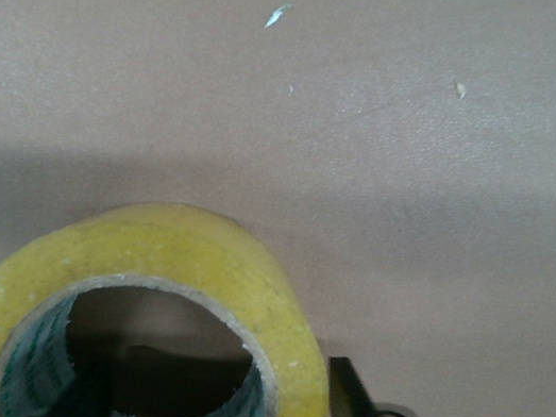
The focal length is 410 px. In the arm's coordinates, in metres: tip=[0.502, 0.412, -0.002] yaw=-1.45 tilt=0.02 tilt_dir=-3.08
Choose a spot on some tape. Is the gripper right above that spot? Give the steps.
Tape: pixel (2, 366)
Where the gripper would land: (220, 369)
Error right in the picture ≈ -0.056 m
Error up in the picture ≈ 0.027 m
Picture right, in the arm's axes = (cos(yaw), sin(yaw)) = (cos(-1.45), sin(-1.45)) = (0.121, -0.993)
Picture up, in the arm's axes = (-sin(yaw), cos(yaw)) = (0.993, 0.121)
Move = error right * picture right + error up * picture up = -0.056 * (0.121, -0.993) + 0.027 * (0.993, 0.121) = (0.020, 0.059) m
Goal = tip + move = (0.502, 0.412) + (0.020, 0.059) = (0.522, 0.471) m
Distance to move = sqrt(0.020^2 + 0.059^2) = 0.062 m
Lined up (within 0.02 m)? 0.062 >= 0.02, so no
